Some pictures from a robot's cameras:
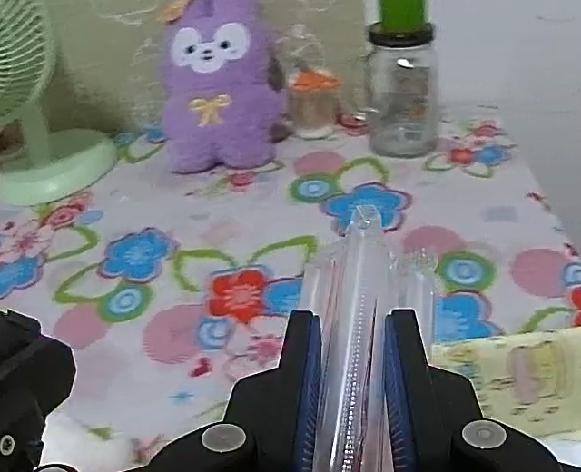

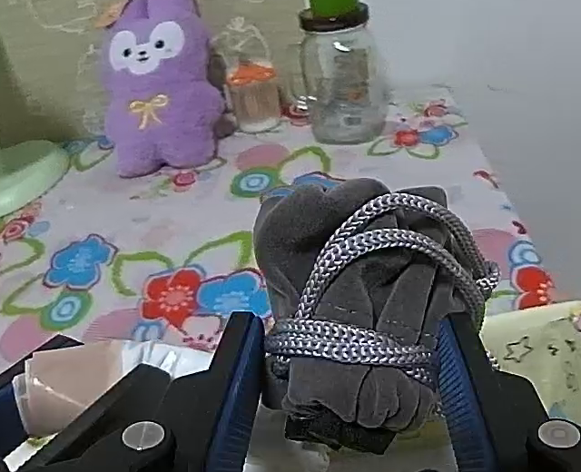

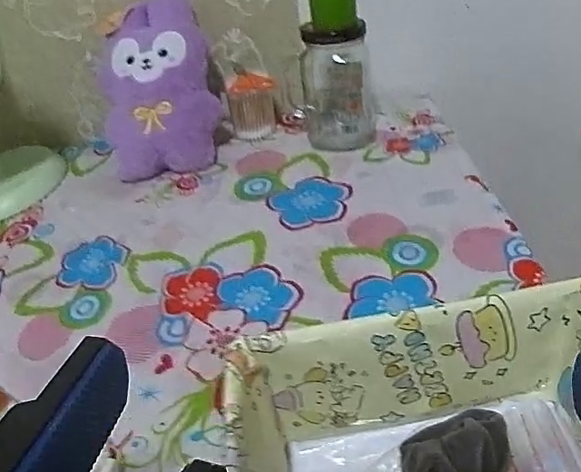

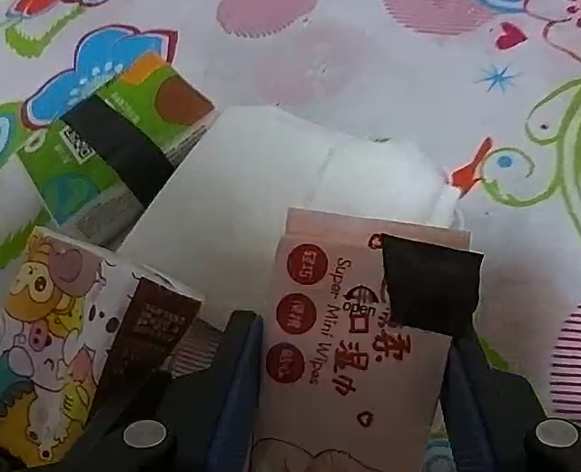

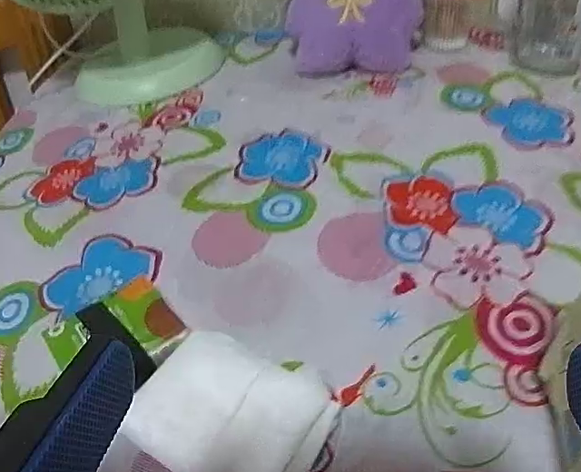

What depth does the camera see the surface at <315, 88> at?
It's roughly 0.532 meters from the lens.

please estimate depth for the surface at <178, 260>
Around 0.363 meters.

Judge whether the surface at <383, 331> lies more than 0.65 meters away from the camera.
No

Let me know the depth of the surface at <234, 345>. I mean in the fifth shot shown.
Estimated at 0.281 meters.

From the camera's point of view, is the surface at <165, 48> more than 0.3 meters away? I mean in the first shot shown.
Yes

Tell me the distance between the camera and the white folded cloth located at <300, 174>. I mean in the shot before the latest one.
Looks like 0.168 meters.

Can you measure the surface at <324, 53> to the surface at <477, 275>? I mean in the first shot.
Best guess: 0.383 meters.

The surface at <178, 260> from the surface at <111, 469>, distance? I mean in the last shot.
About 0.150 meters, straight-line.

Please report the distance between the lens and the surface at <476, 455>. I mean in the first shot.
I'd say 0.073 meters.

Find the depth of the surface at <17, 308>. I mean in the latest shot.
It's about 0.340 meters away.

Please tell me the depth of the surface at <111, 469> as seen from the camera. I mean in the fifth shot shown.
That's 0.253 meters.

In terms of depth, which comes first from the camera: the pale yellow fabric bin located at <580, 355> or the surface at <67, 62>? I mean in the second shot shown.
Should be the pale yellow fabric bin located at <580, 355>.

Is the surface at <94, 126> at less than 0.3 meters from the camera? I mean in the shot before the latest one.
Yes

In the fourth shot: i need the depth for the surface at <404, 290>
The surface at <404, 290> sits about 0.108 meters away.

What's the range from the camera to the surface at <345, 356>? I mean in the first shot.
Roughly 0.122 meters from the viewpoint.

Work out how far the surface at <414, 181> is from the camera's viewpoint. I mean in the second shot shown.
0.509 meters from the camera.

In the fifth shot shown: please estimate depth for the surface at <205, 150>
It's 0.461 meters away.

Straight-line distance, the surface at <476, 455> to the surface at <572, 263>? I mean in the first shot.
Close to 0.408 meters.

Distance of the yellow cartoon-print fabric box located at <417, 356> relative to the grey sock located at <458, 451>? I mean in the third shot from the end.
Close to 0.056 meters.

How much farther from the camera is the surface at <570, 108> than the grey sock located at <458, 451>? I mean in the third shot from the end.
0.520 meters behind.

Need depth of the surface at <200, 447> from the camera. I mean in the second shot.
It's 0.082 meters away.

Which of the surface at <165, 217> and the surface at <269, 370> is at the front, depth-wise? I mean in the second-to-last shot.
The surface at <269, 370> is nearer.

